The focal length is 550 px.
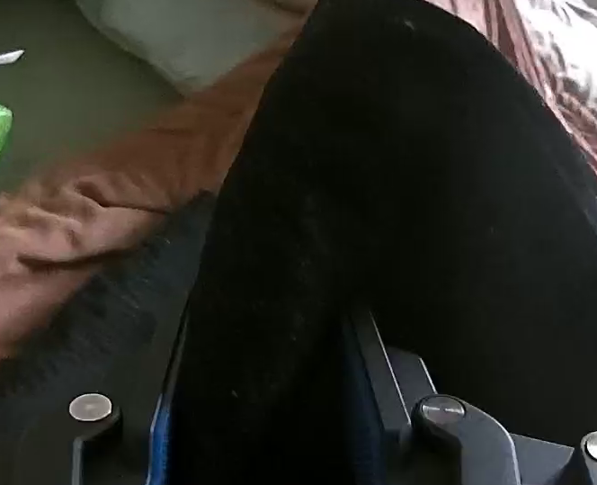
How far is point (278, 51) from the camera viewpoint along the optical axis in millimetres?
423

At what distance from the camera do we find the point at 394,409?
82mm

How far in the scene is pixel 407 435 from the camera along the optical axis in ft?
0.254

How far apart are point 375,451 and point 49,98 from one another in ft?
1.347

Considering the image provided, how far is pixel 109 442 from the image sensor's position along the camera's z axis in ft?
0.242

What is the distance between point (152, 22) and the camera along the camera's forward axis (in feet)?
1.466

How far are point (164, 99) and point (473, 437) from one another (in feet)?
1.458

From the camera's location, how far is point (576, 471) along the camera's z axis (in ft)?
0.228

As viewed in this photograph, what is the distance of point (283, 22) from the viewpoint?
426 millimetres

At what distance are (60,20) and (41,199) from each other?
8.62 inches

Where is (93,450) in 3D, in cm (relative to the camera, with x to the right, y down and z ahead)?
(-2.8, 3.1, 7.2)

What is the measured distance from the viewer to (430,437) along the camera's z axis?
76mm

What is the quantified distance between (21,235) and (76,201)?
0.156ft

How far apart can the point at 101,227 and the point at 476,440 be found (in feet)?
1.013

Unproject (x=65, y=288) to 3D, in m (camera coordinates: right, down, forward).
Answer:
(-0.139, 0.031, 0.314)

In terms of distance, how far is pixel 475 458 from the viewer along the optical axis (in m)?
0.069

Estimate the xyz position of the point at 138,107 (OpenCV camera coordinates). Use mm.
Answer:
(-135, -113, 446)

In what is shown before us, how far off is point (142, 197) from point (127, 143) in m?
0.053
